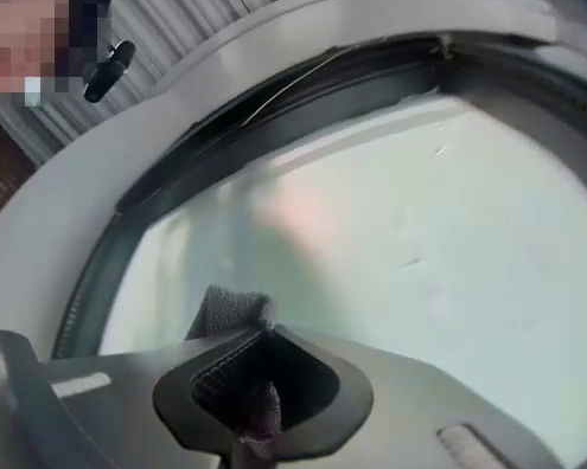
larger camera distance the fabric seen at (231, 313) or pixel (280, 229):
Pixel (280, 229).
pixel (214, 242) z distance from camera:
23.7 cm.
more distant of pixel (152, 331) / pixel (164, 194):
Pixel (164, 194).
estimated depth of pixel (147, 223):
40.9 cm.
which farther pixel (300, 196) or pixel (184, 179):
Pixel (184, 179).
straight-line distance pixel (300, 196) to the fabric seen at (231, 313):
15.7 cm.
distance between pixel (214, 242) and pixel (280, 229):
10.7 cm.
